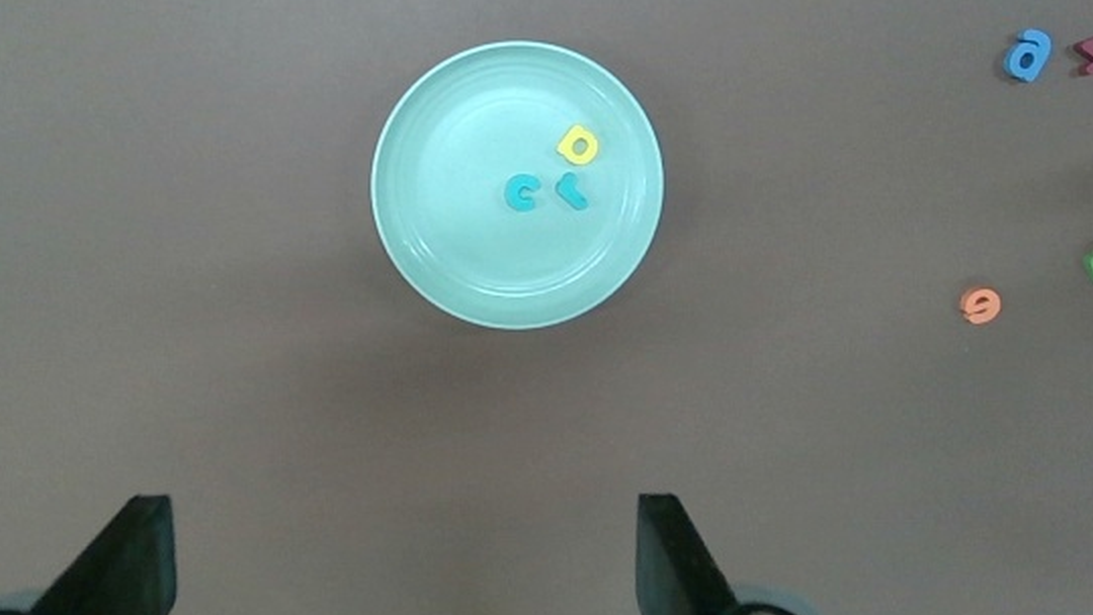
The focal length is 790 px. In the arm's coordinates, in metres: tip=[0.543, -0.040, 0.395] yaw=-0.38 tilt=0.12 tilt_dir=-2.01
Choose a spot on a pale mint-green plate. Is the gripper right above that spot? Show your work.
Pale mint-green plate: pixel (529, 251)
Going straight down, the gripper lands at: (446, 188)
Gap right in the picture ≈ 0.058 m
Gap up in the picture ≈ -0.046 m
Picture right, in the arm's axes = (cos(yaw), sin(yaw)) = (cos(-0.38), sin(-0.38)) = (0.929, -0.371)
Picture up, in the arm's axes = (-sin(yaw), cos(yaw)) = (0.371, 0.929)
Move = gap right × picture right + gap up × picture up = 0.058 × (0.929, -0.371) + (-0.046) × (0.371, 0.929) = (0.037, -0.064) m
Goal = tip + move = (0.543, -0.040) + (0.037, -0.064) = (0.580, -0.104) m
Distance to move = √(0.037² + (-0.064)²) = 0.074 m
Lined up (within 0.02 m)? 0.074 ≥ 0.02, so no
